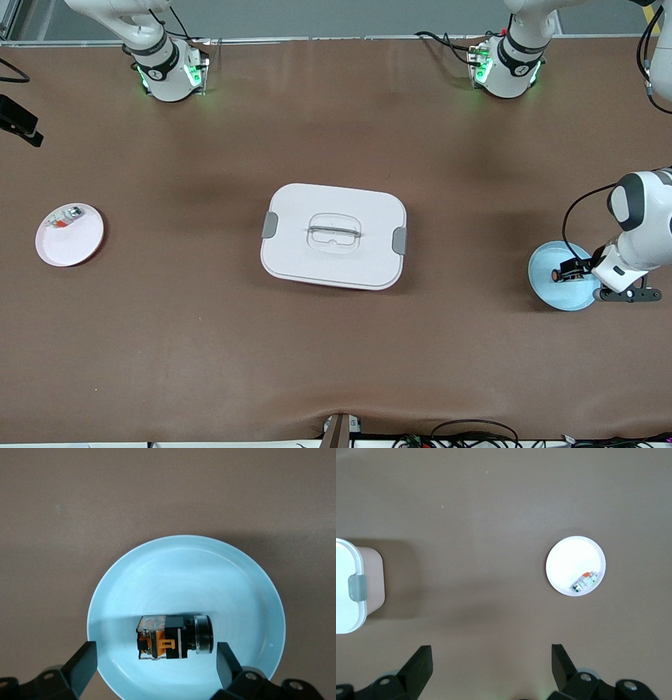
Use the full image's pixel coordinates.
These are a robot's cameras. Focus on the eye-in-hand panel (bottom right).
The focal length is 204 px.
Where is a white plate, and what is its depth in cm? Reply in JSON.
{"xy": [564, 555], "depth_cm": 62.9}
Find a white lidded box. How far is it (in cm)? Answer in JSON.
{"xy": [346, 590], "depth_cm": 49.1}
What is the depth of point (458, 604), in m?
0.65
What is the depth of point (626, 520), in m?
0.62
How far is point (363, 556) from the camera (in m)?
0.52
